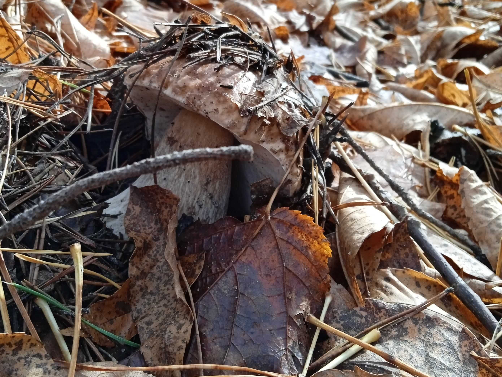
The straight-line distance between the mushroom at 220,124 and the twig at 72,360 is 0.105 meters.
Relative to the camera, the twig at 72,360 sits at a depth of 0.225 meters.
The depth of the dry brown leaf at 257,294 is 0.251 meters.
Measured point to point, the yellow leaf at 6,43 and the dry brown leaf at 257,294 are 0.202 meters apart.
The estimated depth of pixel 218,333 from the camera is 0.244 meters.
